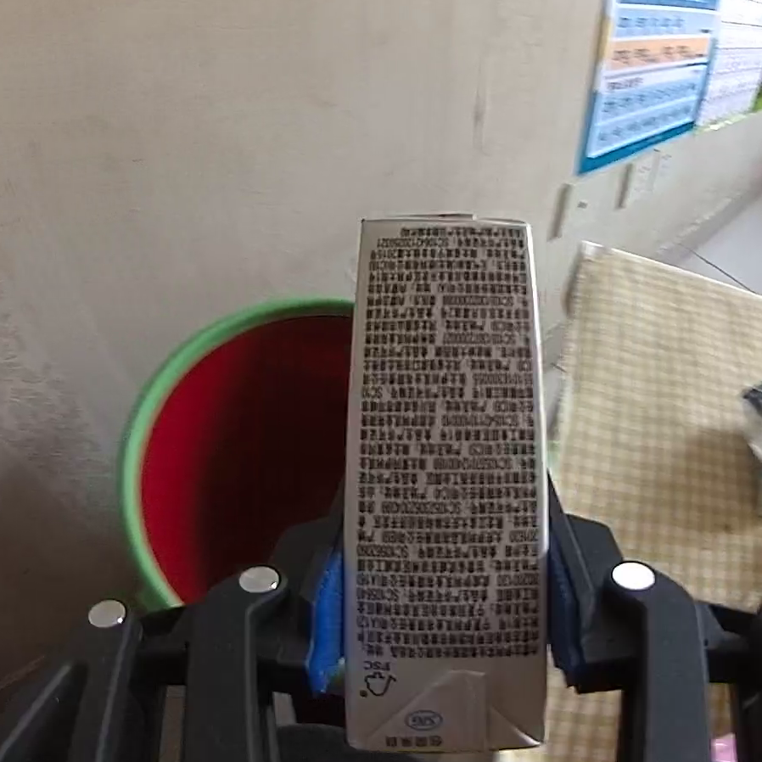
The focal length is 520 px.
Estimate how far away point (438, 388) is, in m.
0.096
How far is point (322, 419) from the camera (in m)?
0.410
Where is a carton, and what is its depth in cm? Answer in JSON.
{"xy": [444, 491], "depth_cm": 9.0}
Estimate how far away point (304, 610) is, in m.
0.073
